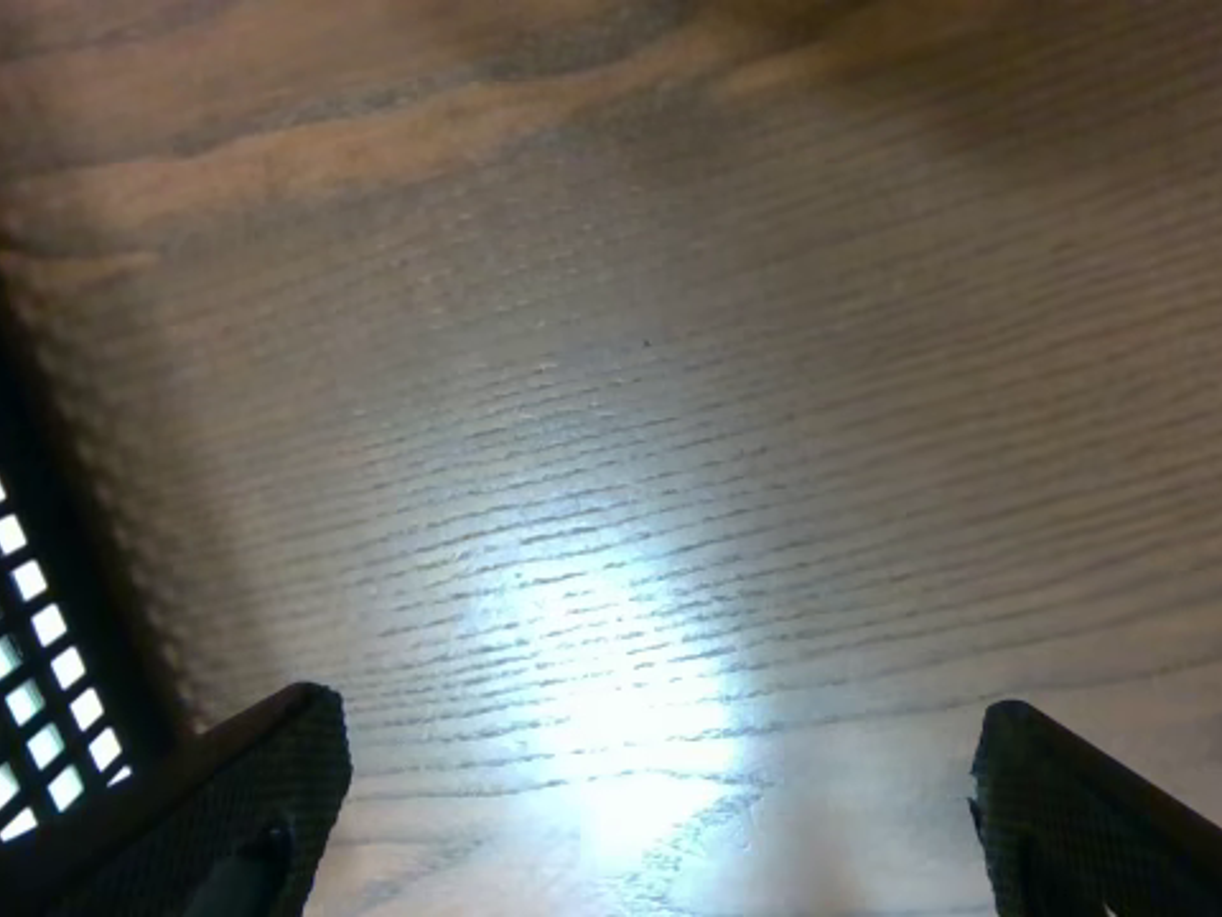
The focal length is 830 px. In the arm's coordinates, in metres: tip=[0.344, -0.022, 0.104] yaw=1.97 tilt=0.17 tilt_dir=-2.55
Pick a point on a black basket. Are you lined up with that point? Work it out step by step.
Black basket: at (8, 714)
Going straight down, the gripper lands at: (672, 473)
Offset right in the image ≈ -0.149 m
Offset up in the image ≈ -0.048 m
Image right, in the arm's axes = (cos(yaw), sin(yaw)) = (cos(1.97), sin(1.97)) = (-0.389, 0.921)
Image up, in the arm's axes = (-sin(yaw), cos(yaw)) = (-0.921, -0.389)
Move = offset right × image right + offset up × image up = -0.149 × (-0.389, 0.921) + (-0.048) × (-0.921, -0.389) = (0.102, -0.119) m
New position = tip + move = (0.344, -0.022) + (0.102, -0.119) = (0.446, -0.141) m
Length of the move = √(0.102² + (-0.119)²) = 0.157 m
Lined up (within 0.02 m)? 0.157 ≥ 0.02, so no
